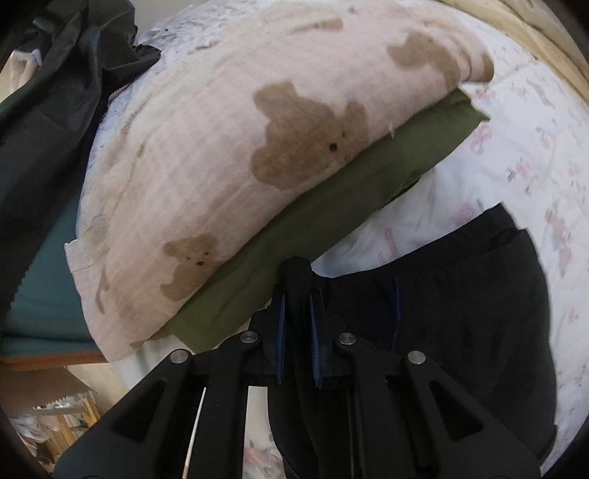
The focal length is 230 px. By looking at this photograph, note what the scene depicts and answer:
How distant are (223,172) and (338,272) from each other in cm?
10.3

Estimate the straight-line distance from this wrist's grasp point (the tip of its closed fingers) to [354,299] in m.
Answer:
0.036

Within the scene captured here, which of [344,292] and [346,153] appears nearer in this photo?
[346,153]

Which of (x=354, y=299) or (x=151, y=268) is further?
(x=354, y=299)

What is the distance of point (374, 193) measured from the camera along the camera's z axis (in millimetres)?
89

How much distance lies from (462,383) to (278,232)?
0.159 meters

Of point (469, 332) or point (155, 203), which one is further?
point (469, 332)

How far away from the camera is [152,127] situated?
7.4cm

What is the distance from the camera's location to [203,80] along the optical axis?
0.237 ft

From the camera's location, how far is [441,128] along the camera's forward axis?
8.2 cm

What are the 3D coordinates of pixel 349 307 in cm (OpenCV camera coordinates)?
(3.3, 4.3, 13.0)

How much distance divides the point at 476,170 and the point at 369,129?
15.2 centimetres

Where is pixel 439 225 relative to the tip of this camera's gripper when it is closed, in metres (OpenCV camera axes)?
(0.104, -0.042, 0.009)

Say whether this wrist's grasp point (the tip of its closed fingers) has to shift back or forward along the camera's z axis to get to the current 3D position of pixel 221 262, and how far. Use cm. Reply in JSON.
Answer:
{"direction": "back", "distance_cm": 3.8}

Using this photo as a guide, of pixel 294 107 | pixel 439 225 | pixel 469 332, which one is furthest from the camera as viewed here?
pixel 439 225

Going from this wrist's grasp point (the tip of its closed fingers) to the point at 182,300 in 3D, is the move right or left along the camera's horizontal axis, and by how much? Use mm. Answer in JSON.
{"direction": "left", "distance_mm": 57}

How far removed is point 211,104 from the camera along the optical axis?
67 mm

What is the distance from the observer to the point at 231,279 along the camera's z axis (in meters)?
0.102

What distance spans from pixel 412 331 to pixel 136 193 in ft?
0.530

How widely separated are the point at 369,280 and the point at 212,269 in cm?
9.3

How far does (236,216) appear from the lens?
0.250 ft

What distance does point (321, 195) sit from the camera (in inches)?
3.37

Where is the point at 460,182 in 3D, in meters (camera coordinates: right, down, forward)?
(0.134, -0.043, 0.144)

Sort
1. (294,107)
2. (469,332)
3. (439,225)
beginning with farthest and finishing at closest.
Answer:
1. (439,225)
2. (469,332)
3. (294,107)

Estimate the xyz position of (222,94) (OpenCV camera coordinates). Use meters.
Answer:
(-0.026, -0.050, 0.066)

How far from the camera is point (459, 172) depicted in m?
0.147

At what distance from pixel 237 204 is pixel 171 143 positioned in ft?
0.118
